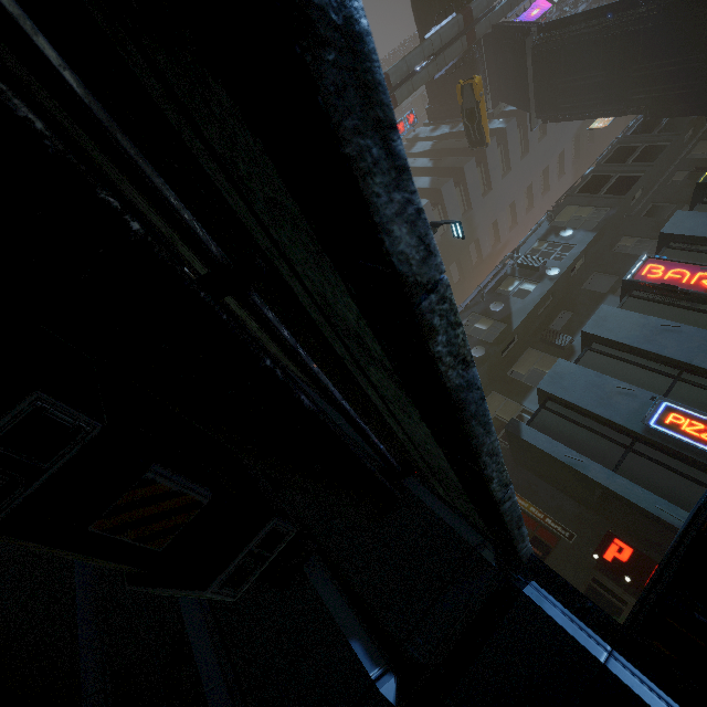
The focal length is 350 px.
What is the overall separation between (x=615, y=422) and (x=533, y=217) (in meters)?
34.5

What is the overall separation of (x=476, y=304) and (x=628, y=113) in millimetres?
17189

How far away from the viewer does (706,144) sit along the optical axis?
21.0m

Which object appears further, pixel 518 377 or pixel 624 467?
pixel 518 377

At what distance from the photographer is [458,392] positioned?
98 centimetres

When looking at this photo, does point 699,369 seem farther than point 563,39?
No

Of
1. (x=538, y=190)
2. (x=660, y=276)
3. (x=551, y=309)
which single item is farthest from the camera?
(x=538, y=190)

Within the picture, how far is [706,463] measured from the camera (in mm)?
9539

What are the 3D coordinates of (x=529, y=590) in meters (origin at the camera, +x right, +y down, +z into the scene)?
(1.00, 1.35, 2.01)

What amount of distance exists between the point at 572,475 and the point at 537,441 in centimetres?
140

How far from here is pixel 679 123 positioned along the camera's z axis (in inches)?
827

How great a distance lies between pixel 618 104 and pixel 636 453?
75.0 ft

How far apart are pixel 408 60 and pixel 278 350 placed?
27.6m

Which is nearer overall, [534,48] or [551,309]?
[551,309]

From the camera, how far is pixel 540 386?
42.1 ft

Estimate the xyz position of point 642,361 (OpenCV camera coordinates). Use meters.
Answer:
(9.98, 0.29, 12.21)

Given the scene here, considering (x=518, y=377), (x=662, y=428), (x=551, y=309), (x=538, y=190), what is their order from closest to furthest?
(x=662, y=428)
(x=518, y=377)
(x=551, y=309)
(x=538, y=190)

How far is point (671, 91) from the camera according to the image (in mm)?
19688

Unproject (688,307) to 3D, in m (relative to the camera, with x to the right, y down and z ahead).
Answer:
(11.96, -1.64, 12.61)

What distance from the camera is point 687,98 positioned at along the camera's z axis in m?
19.5

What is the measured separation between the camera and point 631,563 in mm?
10953

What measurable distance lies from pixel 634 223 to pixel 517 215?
18888mm

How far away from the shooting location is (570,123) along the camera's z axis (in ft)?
120
